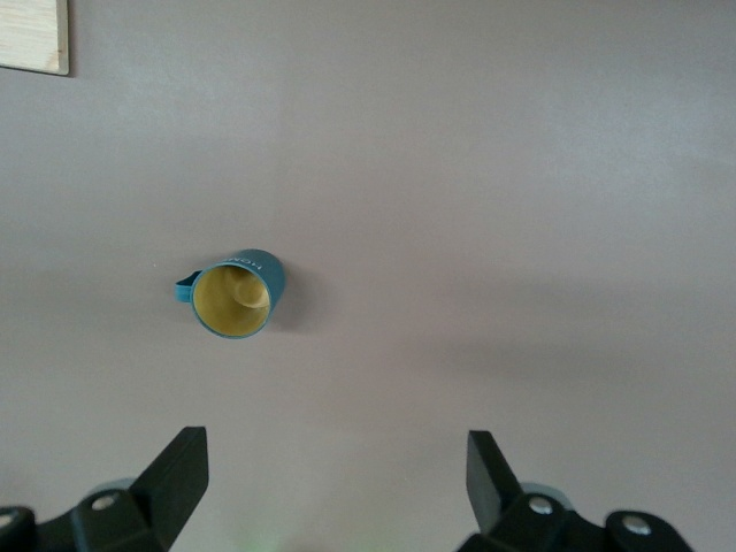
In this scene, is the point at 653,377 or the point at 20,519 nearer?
the point at 20,519

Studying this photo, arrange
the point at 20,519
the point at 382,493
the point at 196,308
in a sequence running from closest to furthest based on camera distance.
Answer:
the point at 20,519 → the point at 196,308 → the point at 382,493

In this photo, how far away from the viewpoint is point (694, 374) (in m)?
0.583

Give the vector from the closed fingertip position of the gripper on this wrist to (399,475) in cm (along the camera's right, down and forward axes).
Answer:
(5.1, 21.6, 45.3)

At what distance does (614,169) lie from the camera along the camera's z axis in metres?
0.518

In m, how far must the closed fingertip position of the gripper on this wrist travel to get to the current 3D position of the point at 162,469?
0.064

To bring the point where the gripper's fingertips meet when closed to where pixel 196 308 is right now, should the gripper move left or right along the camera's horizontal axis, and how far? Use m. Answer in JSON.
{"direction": "left", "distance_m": 0.170}

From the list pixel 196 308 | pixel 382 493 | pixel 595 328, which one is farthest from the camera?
pixel 382 493

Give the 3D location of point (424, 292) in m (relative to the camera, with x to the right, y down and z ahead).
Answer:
(0.067, 0.018, 0.553)

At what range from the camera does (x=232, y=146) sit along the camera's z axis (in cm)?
50.9

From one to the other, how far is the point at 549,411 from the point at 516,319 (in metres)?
0.142

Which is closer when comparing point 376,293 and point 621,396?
point 376,293

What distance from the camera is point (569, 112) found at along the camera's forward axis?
50.2cm

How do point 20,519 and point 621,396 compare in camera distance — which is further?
point 621,396

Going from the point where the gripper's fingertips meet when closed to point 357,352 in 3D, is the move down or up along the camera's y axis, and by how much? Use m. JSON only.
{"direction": "down", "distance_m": 0.036}

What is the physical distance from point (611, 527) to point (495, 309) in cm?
47.5

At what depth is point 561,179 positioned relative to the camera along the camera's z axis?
1.708 feet

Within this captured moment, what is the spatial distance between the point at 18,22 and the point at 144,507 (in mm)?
571

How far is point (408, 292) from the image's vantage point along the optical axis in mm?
553

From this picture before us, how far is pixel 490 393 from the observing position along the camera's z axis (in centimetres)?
58.7

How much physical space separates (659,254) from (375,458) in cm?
45.0

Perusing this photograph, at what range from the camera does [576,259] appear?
544 mm

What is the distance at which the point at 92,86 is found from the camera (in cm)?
49.2

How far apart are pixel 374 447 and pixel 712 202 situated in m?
0.523

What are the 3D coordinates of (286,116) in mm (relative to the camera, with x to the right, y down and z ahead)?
(-95, -182, 502)

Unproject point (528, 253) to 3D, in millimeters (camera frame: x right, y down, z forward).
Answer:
(192, -30, 542)

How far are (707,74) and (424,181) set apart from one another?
33.5 cm
